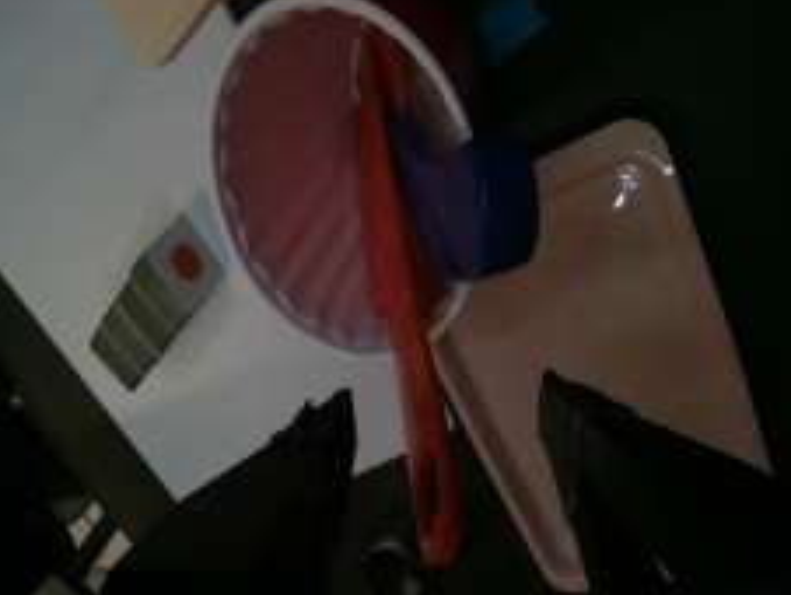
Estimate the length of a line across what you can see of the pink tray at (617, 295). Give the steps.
Physical span ~ 15.0 cm
Edges: (464, 423), (714, 297)
Span in the image = sqrt((714 - 464)**2 + (423 - 297)**2) = 280 px
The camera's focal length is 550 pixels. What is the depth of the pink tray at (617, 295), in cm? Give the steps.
Distance = focal length * physical span / span in the image = 550 * 15.0 / 280 = 29.5 cm
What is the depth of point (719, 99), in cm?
23.9
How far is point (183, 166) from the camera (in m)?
0.324
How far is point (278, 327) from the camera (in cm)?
35.8
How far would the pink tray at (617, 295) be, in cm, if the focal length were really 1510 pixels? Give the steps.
Distance = focal length * physical span / span in the image = 1510 * 15.0 / 280 = 80.9 cm
